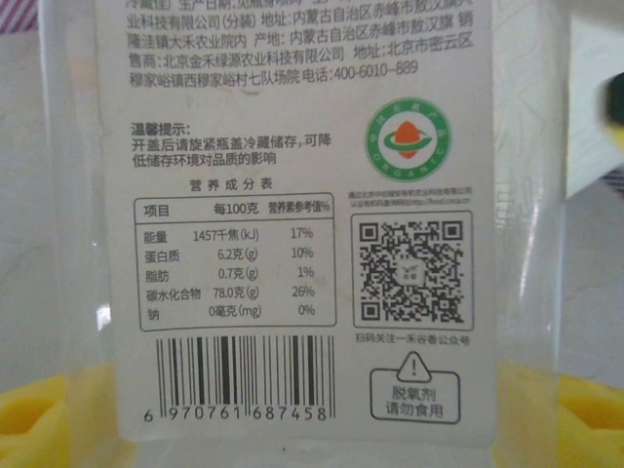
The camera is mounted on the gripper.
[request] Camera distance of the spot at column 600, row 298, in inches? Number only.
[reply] 14.7
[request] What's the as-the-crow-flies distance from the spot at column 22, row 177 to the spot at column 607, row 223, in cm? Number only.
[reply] 59.5
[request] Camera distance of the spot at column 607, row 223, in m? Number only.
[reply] 0.432
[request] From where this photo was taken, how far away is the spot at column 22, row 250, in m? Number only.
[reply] 0.290
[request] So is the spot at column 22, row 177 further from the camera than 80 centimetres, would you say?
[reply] No
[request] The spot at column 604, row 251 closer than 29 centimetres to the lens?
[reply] No
